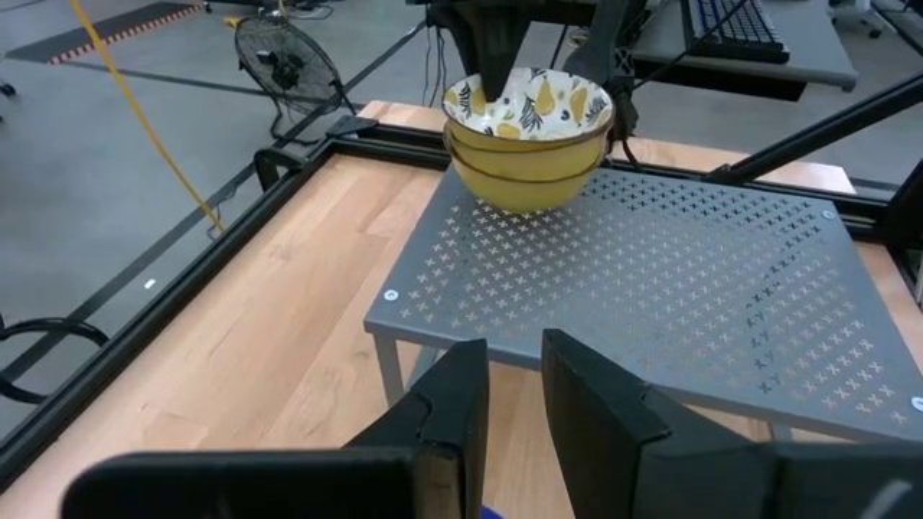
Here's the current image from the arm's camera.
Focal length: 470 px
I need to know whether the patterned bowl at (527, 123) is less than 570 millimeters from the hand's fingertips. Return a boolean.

True

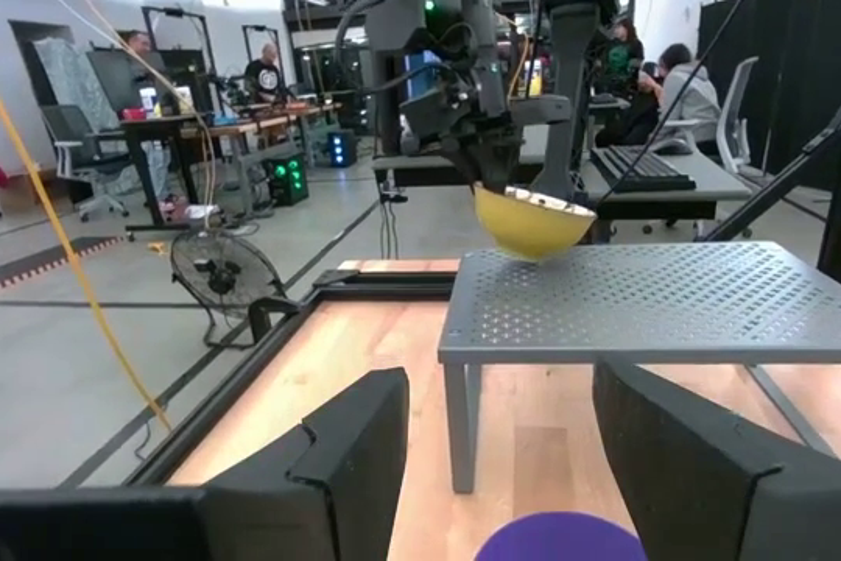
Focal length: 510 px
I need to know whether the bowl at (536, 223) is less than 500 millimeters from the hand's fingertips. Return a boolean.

True

